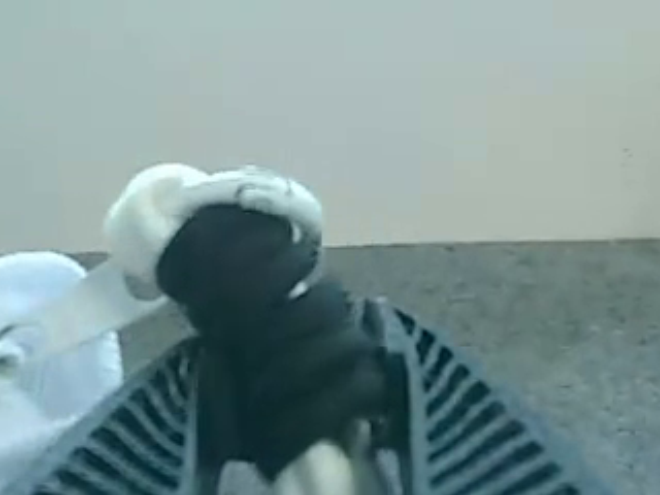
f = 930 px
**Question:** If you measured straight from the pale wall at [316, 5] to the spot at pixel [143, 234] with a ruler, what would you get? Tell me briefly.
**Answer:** approx 367 mm

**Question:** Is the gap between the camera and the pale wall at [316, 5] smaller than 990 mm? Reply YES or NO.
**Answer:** YES

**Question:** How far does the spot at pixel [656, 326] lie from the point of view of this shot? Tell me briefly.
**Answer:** Depth: 465 mm.

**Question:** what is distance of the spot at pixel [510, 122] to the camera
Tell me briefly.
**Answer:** That's 510 mm.

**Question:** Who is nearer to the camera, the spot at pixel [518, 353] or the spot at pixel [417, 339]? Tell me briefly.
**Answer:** That's the spot at pixel [417, 339].

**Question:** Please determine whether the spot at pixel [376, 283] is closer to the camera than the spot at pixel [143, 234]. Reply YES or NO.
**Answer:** NO

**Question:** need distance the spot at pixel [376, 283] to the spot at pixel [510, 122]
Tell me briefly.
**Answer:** ~117 mm

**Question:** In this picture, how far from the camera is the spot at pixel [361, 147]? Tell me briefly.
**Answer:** Depth: 508 mm.

